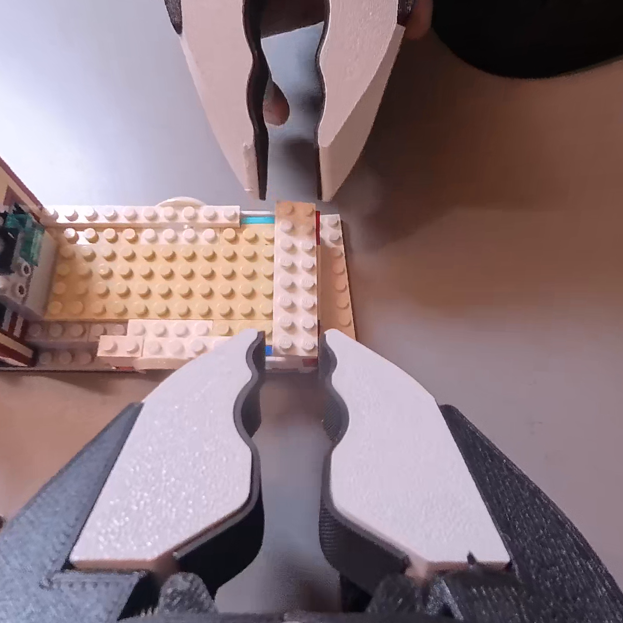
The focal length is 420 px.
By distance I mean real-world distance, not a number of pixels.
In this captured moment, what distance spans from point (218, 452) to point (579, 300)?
17.2 centimetres

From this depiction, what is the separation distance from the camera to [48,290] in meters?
0.158

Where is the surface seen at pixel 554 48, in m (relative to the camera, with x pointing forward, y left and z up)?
(0.229, -0.118, 0.125)

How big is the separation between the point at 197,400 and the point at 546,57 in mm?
244

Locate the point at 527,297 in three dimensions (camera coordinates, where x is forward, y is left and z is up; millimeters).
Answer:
(185, -91, 4)

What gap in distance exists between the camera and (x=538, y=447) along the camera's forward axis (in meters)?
0.158

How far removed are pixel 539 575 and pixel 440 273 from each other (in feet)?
0.467

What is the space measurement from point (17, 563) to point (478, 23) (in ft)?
0.915

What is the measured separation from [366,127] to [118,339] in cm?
11.6

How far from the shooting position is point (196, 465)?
75 millimetres

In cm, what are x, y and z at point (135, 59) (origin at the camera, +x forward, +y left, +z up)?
(23.7, 9.5, 13.1)

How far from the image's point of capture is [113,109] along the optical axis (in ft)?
0.730

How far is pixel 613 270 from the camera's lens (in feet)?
0.626

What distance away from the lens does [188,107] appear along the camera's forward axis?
22.4 centimetres

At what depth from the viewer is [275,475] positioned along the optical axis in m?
0.151

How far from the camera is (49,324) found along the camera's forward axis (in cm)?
15.5

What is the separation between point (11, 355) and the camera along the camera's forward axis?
146 millimetres
